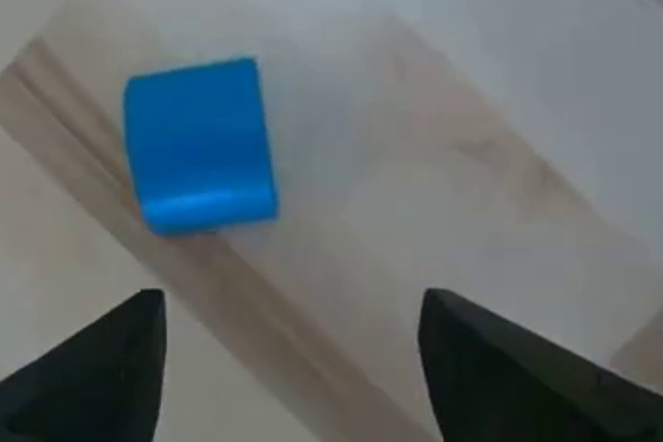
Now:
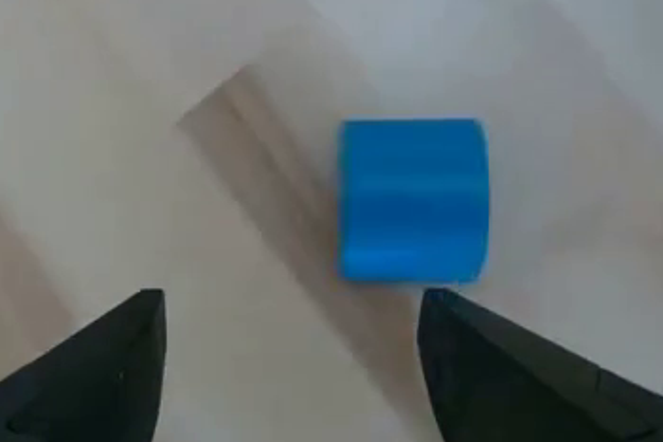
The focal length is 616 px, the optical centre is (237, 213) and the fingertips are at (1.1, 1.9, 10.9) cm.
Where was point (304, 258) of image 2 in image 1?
[126, 221]
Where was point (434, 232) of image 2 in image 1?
[221, 167]
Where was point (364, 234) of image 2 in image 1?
[158, 186]
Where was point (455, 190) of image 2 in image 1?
[234, 131]
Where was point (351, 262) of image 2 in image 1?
[153, 216]
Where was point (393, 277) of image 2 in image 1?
[198, 224]
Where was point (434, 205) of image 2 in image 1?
[218, 148]
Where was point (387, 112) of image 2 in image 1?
[173, 64]
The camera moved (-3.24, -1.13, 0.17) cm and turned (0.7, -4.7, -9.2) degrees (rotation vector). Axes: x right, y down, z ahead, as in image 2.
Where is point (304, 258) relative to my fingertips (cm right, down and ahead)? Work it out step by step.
Same point in image 1: (126, 221)
Lens distortion: small
Without the rotation = (126, 221) rotated by (-0.7, 4.7, 9.2) degrees = (177, 215)
Shift in x = 177 - 304 = -127 px
Pixels from centre = 177 - 237 = -60 px
Depth = (focal length · move right - pixels from centre · move ahead) / shift = (616 · (-3.24) - (-60) · 0.17) / (-127) = (-1995.84 - (-10.2)) / (-127) = -1985.64 / (-127) = 15.6 cm
Right of the camera = (x - centre x) · depth / focal length = (304 - 237) · 15.6 / 616 = 1.7 cm
Down from the camera = (y - centre y) · depth / focal length = (258 - 213) · 15.6 / 616 = 1.1 cm
Offset = (right, down, depth) - fingertips = (1.7, 1.1, 15.6) - (1.1, 1.9, 10.9) = (0.6, -0.8, 4.7) cm
If I closed now, would that point be between the fingertips? no
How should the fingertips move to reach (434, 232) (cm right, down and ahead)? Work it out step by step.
Same point in image 1: (221, 167)
Lens distortion: small
Without the rotation = (221, 167) rotated by (-0.7, 4.7, 9.2) degrees = (278, 177)
Shift in x = 278 - 434 = -156 px
Pixels from centre = 278 - 237 = 41 px
Depth = (focal length · move right - pixels from centre · move ahead) / shift = (616 · (-3.24) - 41 · 0.17) / (-156) = (-1995.84 - 6.97) / (-156) = -2002.81 / (-156) = 12.8 cm
Right of the camera = (x - centre x) · depth / focal length = (434 - 237) · 12.8 / 616 = 4.1 cm
Down from the camera = (y - centre y) · depth / focal length = (232 - 213) · 12.8 / 616 = 0.4 cm
Offset = (right, down, depth) - fingertips = (4.1, 0.4, 12.8) - (1.1, 1.9, 10.9) = (3.0, -1.5, 1.9) cm
If I closed now, would that point be between the fingertips? no
